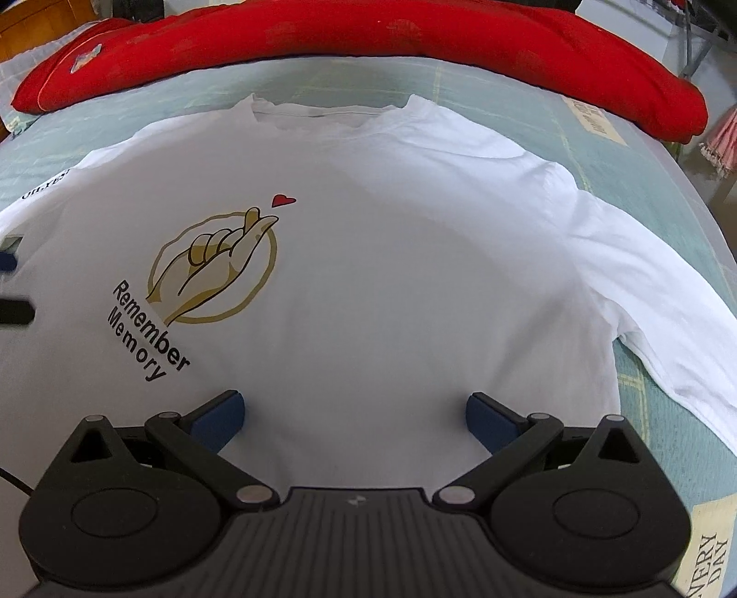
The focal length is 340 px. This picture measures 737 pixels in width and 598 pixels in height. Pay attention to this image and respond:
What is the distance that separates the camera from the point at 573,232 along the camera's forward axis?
0.652 feet

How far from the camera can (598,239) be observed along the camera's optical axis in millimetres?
198

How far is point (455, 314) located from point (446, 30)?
470 millimetres

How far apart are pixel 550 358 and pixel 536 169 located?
0.172 m

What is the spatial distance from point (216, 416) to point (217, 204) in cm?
15.1

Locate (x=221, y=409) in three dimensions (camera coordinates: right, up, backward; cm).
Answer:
(-4.7, -3.2, -10.9)

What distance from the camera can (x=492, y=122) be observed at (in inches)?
11.52

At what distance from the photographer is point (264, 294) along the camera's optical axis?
16.3 cm

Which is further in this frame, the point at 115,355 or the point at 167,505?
the point at 115,355

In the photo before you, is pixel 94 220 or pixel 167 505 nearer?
pixel 167 505

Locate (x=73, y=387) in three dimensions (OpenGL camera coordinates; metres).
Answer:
(-0.154, -0.038, -0.135)

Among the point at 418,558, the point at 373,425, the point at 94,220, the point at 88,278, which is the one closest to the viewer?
the point at 418,558

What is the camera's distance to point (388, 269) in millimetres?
172

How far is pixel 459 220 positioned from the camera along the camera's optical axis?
0.194 metres

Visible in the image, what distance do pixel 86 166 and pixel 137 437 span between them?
1.229 ft

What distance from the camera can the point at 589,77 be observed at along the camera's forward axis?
346 mm

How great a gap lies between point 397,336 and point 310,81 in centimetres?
37.1

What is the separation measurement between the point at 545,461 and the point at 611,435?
21 millimetres

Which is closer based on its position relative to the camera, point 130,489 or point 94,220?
point 130,489

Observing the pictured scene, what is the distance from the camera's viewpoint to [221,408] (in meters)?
0.109

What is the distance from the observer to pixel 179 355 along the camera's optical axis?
0.478ft

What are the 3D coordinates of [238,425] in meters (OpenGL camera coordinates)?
(-0.047, -0.043, -0.125)

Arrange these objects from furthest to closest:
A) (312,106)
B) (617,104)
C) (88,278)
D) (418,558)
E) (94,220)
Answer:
(617,104) > (312,106) > (94,220) > (88,278) > (418,558)
